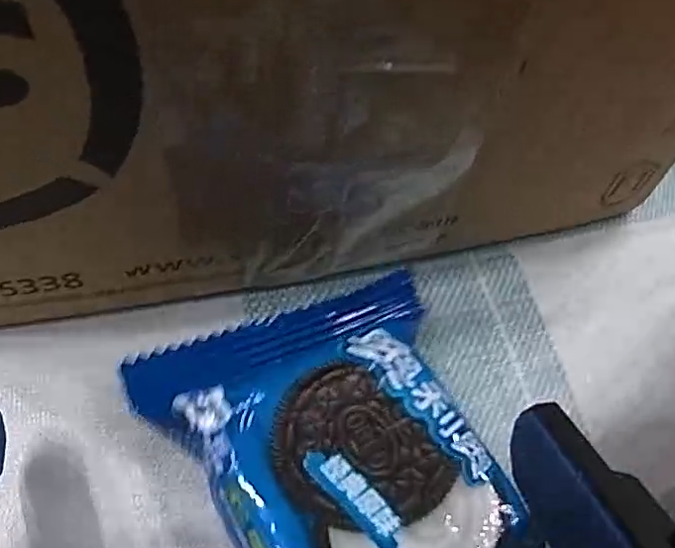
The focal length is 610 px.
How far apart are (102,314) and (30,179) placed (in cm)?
6.9

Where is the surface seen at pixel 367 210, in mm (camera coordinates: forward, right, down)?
(158, 8, -16)

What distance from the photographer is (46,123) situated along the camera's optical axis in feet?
0.33

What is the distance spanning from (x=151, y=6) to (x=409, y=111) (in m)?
0.06

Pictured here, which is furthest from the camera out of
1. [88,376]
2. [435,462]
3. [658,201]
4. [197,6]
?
[658,201]

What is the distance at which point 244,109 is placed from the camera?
4.48 inches

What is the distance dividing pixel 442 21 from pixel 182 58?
4.9 centimetres

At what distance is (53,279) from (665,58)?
0.17 m

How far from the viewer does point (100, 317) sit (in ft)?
0.57

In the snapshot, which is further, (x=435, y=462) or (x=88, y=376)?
(x=88, y=376)

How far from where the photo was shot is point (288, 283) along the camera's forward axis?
18.4cm

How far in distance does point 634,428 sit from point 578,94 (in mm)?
106

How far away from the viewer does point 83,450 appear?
154mm

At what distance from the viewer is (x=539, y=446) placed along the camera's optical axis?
10.5cm

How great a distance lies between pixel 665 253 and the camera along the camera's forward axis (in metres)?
0.21

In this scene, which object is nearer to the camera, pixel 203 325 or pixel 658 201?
pixel 203 325

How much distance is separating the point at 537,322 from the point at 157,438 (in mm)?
122

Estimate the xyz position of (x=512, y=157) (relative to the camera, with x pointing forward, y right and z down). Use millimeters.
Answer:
(154, 47, -30)

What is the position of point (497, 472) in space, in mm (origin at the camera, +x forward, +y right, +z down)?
(134, 38, 46)

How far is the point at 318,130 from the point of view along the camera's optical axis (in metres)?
0.12

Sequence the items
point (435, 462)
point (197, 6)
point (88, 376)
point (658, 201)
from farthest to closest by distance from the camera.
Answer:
point (658, 201)
point (88, 376)
point (435, 462)
point (197, 6)

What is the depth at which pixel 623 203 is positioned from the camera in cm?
20.5
